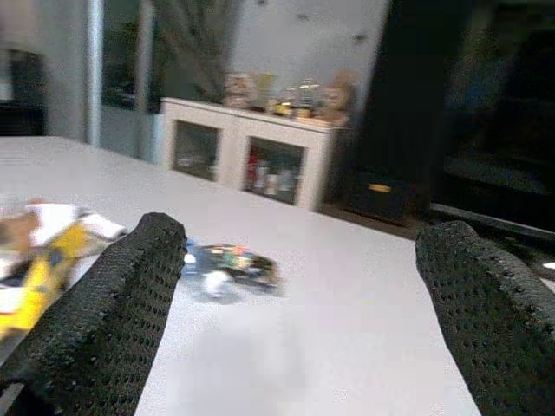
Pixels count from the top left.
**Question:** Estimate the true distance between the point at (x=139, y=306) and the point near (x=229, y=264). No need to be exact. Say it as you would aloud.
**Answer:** forty centimetres

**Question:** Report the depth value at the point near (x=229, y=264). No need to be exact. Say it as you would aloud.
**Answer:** forty-six centimetres

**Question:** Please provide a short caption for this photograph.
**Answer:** Gripper above a cluttered white tabletop

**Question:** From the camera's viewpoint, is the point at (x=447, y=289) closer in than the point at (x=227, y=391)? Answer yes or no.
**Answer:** yes

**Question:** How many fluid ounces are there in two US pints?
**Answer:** 32 fluid ounces

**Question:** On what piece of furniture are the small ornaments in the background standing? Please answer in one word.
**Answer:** Cabinet

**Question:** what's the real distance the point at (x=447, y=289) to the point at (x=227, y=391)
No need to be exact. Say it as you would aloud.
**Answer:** twenty-six centimetres

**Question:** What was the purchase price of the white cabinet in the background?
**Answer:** The photo cannot show that.

